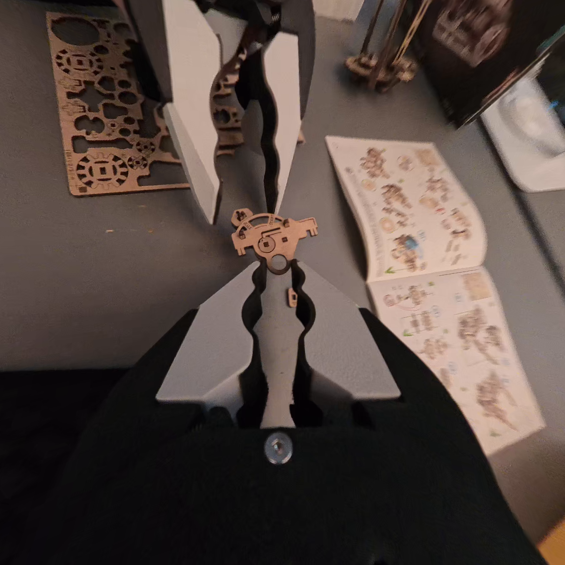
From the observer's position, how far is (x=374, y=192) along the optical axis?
0.715ft

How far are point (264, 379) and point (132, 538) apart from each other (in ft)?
0.404

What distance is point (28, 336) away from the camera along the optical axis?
0.433 ft

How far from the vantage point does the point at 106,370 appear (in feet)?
0.435

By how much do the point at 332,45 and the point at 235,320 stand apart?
1.160 feet

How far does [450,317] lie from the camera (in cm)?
21.6

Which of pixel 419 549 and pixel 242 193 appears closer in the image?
pixel 419 549

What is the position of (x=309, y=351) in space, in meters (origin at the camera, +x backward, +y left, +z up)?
(-0.077, -0.009, -0.022)

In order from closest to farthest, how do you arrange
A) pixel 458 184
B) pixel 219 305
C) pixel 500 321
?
pixel 219 305 < pixel 500 321 < pixel 458 184

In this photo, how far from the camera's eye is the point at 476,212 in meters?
0.242

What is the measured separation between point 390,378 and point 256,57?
0.177 metres

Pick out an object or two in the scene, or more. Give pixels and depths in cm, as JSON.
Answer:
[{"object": "grey table", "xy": [91, 290], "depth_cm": 14.6}, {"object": "blurry built model", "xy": [379, 70], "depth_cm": 23.1}, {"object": "punched-out wood sheet", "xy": [101, 122], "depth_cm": 17.7}]

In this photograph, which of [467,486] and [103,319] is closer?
[467,486]

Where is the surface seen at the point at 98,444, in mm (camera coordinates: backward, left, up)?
(-54, 42, -37)

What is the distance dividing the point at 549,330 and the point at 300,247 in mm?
283

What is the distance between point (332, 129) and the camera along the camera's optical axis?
0.241 metres

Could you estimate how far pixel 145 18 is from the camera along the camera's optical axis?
10.0 centimetres

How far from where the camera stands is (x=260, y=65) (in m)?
0.133
